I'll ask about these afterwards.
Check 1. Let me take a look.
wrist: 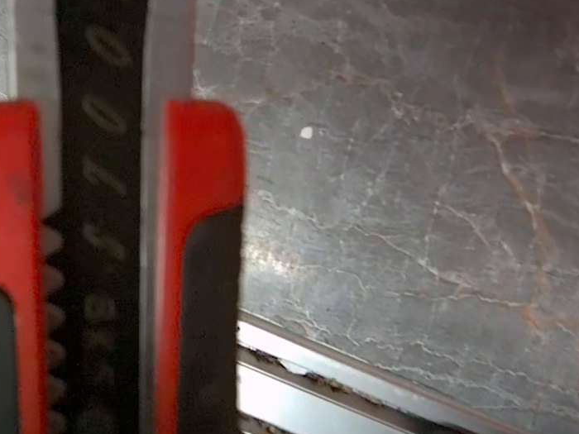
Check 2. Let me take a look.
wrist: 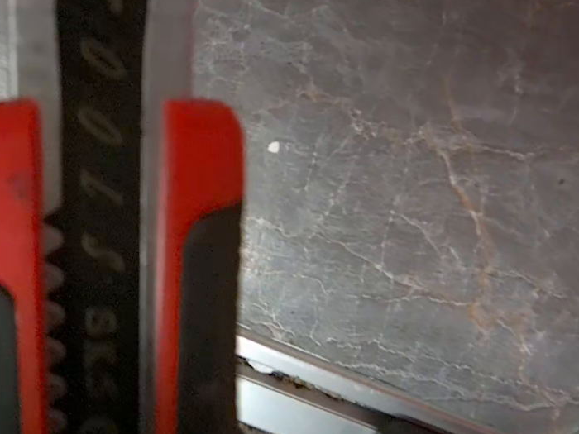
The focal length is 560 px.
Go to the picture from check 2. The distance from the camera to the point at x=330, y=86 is 24 centimetres.
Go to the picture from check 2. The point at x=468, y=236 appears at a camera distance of 28 centimetres.
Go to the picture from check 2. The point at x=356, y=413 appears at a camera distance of 31 centimetres.
